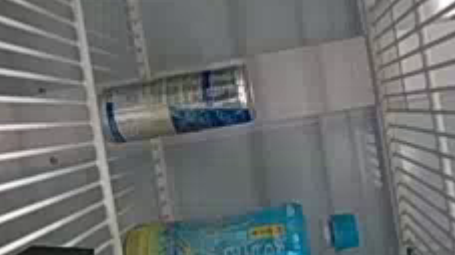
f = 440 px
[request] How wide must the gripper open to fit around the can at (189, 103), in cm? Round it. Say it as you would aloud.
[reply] five centimetres
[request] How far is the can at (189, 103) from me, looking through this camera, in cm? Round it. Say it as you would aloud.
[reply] thirty-seven centimetres
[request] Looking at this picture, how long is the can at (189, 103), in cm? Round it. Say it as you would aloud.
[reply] thirteen centimetres
